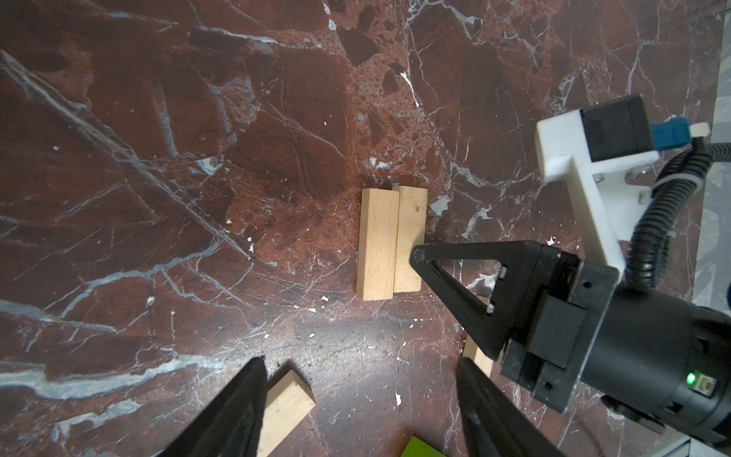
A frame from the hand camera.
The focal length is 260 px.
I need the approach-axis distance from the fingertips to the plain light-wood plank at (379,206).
Approximately 0.109 metres.

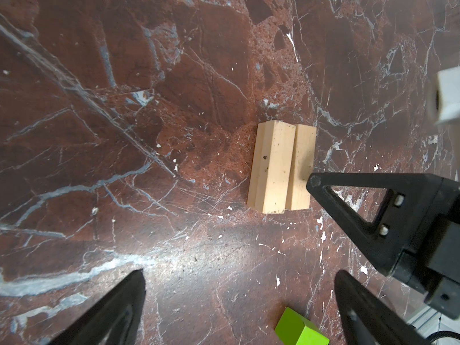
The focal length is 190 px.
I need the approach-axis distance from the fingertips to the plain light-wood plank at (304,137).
Approximately 0.113 metres.

